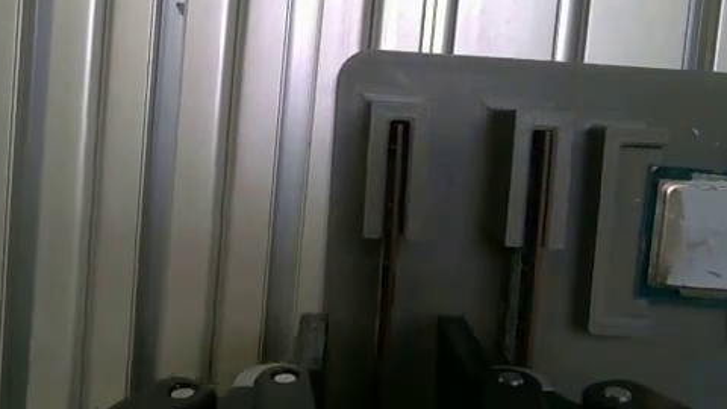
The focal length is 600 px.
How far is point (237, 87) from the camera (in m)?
0.177
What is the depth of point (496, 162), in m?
0.167
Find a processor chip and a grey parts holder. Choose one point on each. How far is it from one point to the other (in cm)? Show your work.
Processor chip: at (706, 241), depth ≈ 16.0 cm
Grey parts holder: at (533, 153), depth ≈ 16.2 cm
Offset across the image ≈ 5.2 cm
Depth offset = 16.2 - 16.0 = 0.2 cm
Straight-line distance = √(offset across the image² + depth offset²) = √(5.2² + 0.2²) = 5.2 cm
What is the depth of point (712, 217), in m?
0.159
